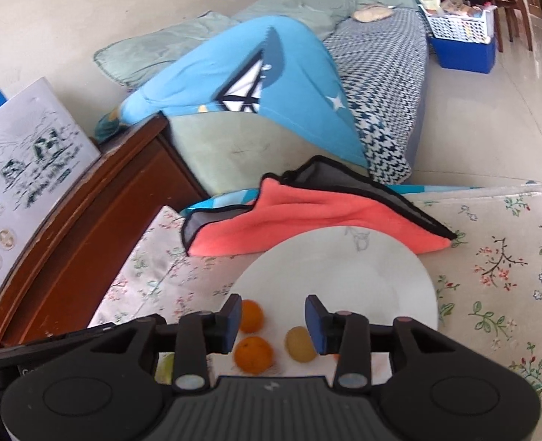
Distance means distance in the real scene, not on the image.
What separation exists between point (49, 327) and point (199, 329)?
39.6 centimetres

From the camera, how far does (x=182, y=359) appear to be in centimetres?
6.3

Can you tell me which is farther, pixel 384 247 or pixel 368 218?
pixel 368 218

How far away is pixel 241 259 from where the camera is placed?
34.4cm

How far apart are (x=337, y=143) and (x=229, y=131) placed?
0.531ft

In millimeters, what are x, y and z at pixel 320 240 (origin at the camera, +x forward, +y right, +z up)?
(288, 53, -21)

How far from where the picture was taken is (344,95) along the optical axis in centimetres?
30.9

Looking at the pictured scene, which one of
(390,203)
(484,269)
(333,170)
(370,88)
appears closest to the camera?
(484,269)

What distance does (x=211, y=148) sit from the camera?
1.455 feet

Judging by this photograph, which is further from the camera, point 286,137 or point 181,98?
point 181,98

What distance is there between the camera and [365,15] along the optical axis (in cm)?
107.0

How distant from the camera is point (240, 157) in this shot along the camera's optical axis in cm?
42.7

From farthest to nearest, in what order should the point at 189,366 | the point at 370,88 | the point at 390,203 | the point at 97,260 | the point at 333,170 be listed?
the point at 370,88, the point at 97,260, the point at 333,170, the point at 390,203, the point at 189,366

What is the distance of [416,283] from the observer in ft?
0.660

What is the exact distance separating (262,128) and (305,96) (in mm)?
82

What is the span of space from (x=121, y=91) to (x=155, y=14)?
1.210ft

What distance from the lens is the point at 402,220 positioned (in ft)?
0.827

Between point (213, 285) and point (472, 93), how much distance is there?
1392 millimetres

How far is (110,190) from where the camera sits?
382 millimetres

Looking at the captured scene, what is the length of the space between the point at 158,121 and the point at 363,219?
37.0 cm

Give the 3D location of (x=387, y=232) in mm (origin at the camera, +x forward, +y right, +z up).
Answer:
(256, 115, -11)

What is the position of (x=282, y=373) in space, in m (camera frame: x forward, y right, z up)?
(0.206, 0.010, -0.128)

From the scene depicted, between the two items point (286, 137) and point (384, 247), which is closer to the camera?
point (384, 247)
